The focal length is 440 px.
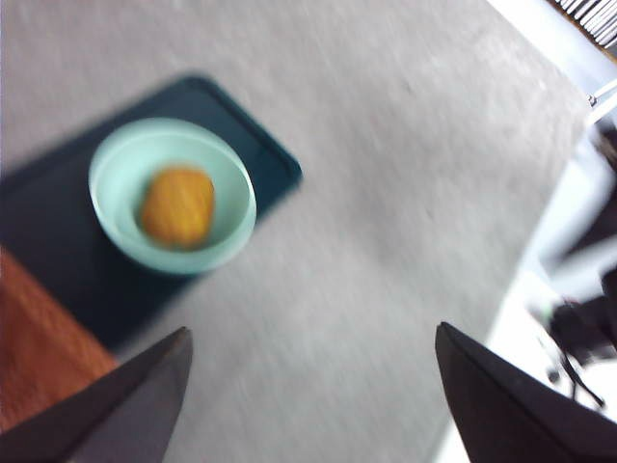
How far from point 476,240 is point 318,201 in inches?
8.23

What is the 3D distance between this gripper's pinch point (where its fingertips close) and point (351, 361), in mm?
293

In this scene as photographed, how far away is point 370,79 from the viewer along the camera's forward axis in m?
0.59

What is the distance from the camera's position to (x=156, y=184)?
359mm

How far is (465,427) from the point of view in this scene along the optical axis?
10.4cm

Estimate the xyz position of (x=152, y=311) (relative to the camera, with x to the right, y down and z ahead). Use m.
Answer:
(-0.130, 0.063, 0.352)

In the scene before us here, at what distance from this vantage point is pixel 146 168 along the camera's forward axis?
381mm

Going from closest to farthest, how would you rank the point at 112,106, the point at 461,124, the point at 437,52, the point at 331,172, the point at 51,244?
1. the point at 51,244
2. the point at 112,106
3. the point at 331,172
4. the point at 461,124
5. the point at 437,52

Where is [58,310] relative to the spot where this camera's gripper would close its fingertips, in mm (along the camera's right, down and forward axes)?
(-160, 18, 148)

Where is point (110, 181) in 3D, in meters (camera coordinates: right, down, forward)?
(-0.161, -0.039, 0.344)

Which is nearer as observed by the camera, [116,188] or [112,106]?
[116,188]

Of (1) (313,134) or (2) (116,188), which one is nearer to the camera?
(2) (116,188)

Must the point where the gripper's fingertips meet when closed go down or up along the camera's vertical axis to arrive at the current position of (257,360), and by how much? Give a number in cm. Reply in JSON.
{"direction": "down", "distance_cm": 7.8}

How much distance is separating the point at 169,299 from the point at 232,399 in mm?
96

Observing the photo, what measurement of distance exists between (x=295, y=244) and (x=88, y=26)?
0.31 metres

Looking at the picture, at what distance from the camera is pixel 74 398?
85 mm

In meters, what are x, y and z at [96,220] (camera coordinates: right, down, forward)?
(-0.182, -0.010, 0.366)

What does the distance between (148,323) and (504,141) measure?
1.799ft

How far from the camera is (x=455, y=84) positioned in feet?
2.17

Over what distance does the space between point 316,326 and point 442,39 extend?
21.07 inches

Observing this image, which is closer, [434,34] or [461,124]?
[461,124]

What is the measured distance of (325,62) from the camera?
1.868ft

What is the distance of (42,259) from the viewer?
0.34m

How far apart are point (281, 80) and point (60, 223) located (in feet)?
0.96

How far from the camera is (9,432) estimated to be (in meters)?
0.07

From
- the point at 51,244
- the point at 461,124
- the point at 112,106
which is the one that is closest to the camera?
the point at 51,244

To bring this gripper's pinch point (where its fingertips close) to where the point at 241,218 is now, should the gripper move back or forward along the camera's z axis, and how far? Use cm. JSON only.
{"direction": "forward", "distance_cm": 23.9}
